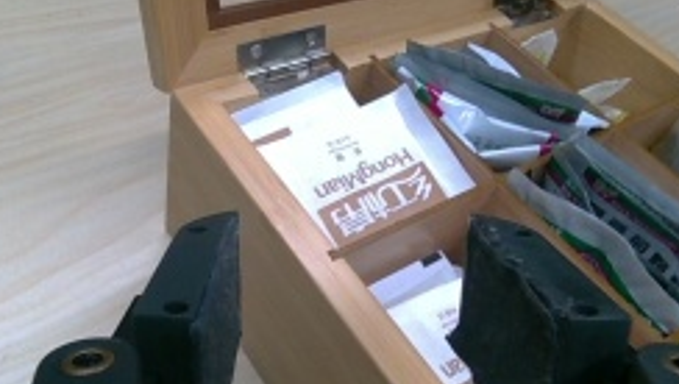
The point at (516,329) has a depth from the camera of 8.3 centimeters.
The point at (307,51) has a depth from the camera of 22.8 centimeters.
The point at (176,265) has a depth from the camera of 8.6 centimeters.
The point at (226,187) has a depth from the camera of 18.8 centimeters.
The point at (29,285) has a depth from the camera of 21.8 centimeters.
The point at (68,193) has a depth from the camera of 25.1 centimeters.
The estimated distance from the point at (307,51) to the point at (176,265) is 15.5 centimeters.
